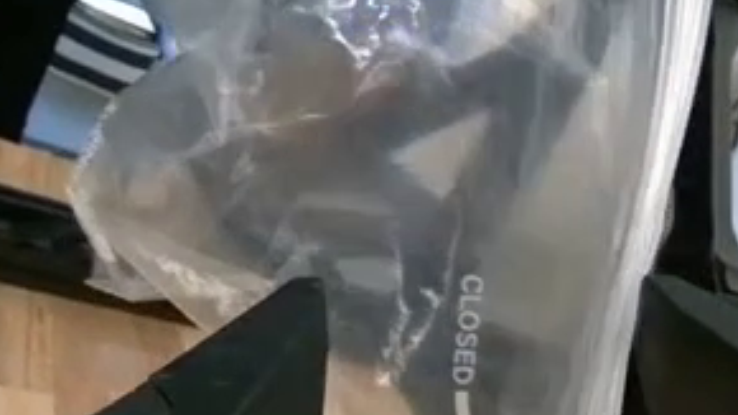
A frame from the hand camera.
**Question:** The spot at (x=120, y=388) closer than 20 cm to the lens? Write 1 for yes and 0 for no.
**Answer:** 0

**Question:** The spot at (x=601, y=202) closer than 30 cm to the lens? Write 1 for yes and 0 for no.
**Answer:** 1

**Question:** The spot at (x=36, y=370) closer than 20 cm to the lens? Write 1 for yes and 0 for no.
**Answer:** 0

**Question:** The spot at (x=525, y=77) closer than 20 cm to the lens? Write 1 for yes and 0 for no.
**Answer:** 1

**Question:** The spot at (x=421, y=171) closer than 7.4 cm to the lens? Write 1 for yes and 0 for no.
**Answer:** 0

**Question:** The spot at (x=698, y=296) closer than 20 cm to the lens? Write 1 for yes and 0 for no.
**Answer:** 1

